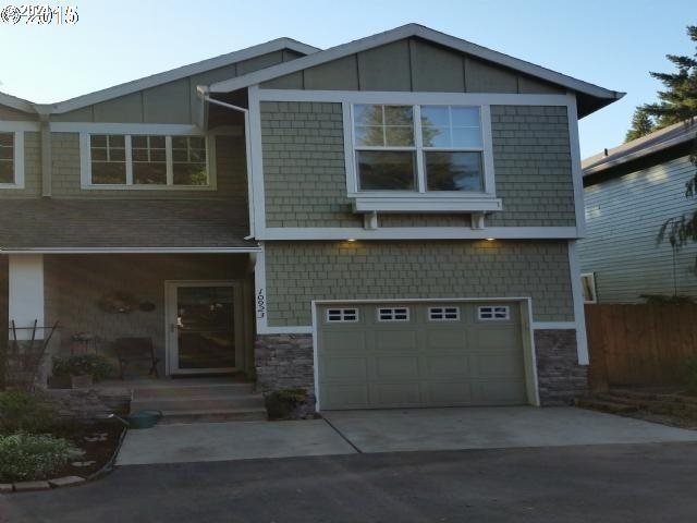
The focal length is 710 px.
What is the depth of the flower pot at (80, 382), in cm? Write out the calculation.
Edges: (70, 382), (92, 380)
True span ≈ 33.0 cm
Span in pixels = √((92 − 70)² + (382 − 380)²) = 22 px
Distance = focal length × true span ÷ span in pixels = 710 × 33.0 ÷ 22 = 1065.0 cm
